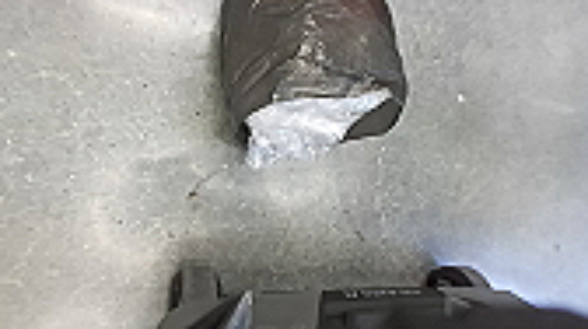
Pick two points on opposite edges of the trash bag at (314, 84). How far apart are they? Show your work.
Physical span ≈ 26.2 cm
Endpoints: (225, 84), (404, 84)
Span in the image = 404 − 225 = 179 px
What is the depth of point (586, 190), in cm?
103.6
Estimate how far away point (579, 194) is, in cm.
102.5
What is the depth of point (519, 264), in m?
0.930
